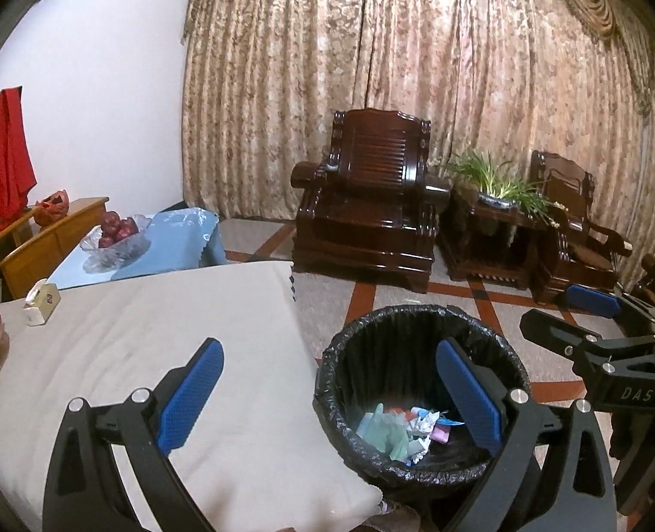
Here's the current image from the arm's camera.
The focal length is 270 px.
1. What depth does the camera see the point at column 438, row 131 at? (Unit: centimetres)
172.4 centimetres
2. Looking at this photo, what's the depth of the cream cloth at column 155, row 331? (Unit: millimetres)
421 millimetres
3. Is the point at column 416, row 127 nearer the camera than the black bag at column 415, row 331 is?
no
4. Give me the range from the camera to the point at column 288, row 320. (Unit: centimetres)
48.5 centimetres
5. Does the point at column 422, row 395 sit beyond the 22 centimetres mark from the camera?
yes
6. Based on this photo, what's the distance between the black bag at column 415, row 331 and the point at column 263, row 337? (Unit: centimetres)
28.0 centimetres
